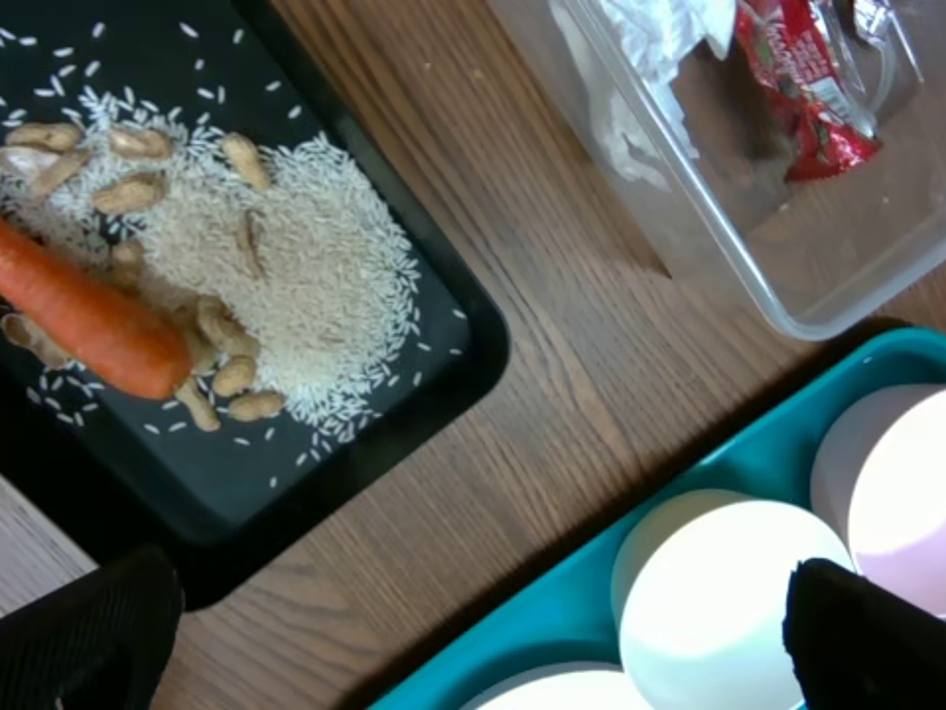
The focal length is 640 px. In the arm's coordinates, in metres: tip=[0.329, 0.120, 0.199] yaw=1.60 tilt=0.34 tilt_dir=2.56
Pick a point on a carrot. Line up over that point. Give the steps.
Carrot: pixel (95, 322)
Going straight down, the gripper lands at: (395, 352)
Offset right in the image: about -0.113 m
Offset up in the image: about 0.018 m
Image right, in the arm's axes = (cos(yaw), sin(yaw)) = (cos(1.60), sin(1.60)) = (-0.029, 1.000)
Image up, in the arm's axes = (-sin(yaw), cos(yaw)) = (-1.000, -0.029)
Move = offset right * image right + offset up * image up = -0.113 * (-0.029, 1.000) + 0.018 * (-1.000, -0.029) = (-0.015, -0.114) m
Goal = tip + move = (0.329, 0.120) + (-0.015, -0.114) = (0.314, 0.006) m
Length of the move = sqrt((-0.015)^2 + (-0.114)^2) = 0.115 m
Already lined up (within 0.02 m)? 0.115 >= 0.02, so no
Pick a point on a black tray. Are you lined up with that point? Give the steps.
Black tray: pixel (135, 490)
Going straight down, the gripper lands at: (395, 352)
Offset right in the image: about -0.116 m
Offset up in the image: about -0.061 m
Image right, in the arm's axes = (cos(yaw), sin(yaw)) = (cos(1.60), sin(1.60)) = (-0.029, 1.000)
Image up, in the arm's axes = (-sin(yaw), cos(yaw)) = (-1.000, -0.029)
Move = offset right * image right + offset up * image up = -0.116 * (-0.029, 1.000) + (-0.061) * (-1.000, -0.029) = (0.064, -0.114) m
Goal = tip + move = (0.329, 0.120) + (0.064, -0.114) = (0.393, 0.006) m
Length of the move = sqrt(0.064^2 + (-0.114)^2) = 0.131 m
Lined up (within 0.02 m)? 0.131 >= 0.02, so no
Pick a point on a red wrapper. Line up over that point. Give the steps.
Red wrapper: pixel (783, 38)
Going straight down, the gripper lands at: (395, 352)
Offset right in the image: about 0.152 m
Offset up in the image: about 0.132 m
Image right, in the arm's axes = (cos(yaw), sin(yaw)) = (cos(1.60), sin(1.60)) = (-0.029, 1.000)
Image up, in the arm's axes = (-sin(yaw), cos(yaw)) = (-1.000, -0.029)
Move = offset right * image right + offset up * image up = 0.152 * (-0.029, 1.000) + 0.132 * (-1.000, -0.029) = (-0.136, 0.148) m
Goal = tip + move = (0.329, 0.120) + (-0.136, 0.148) = (0.193, 0.268) m
Length of the move = sqrt((-0.136)^2 + 0.148^2) = 0.201 m
Already lined up (within 0.02 m)? 0.201 >= 0.02, so no
